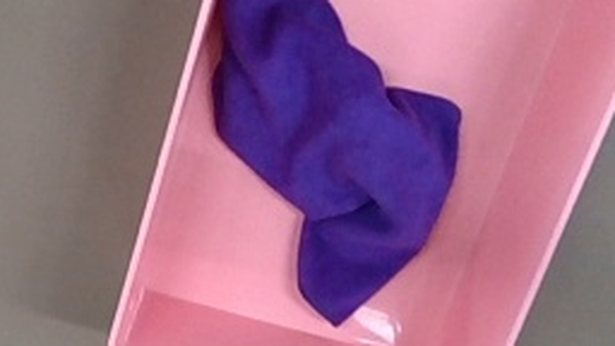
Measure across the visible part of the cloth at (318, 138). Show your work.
Real size ≈ 19.0 cm
Edges: (223, 43), (424, 246)
Size in pixels = √((424 − 223)² + (246 − 43)²) = 286 px
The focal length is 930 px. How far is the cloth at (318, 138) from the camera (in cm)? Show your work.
Depth = focal length × real size / size in pixels = 930 × 19.0 / 286 = 61.8 cm
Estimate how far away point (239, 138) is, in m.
0.63
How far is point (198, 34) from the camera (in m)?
0.52
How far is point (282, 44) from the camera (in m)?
0.59
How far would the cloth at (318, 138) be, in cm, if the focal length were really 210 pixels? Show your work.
Depth = focal length × real size / size in pixels = 210 × 19.0 / 286 = 14.0 cm
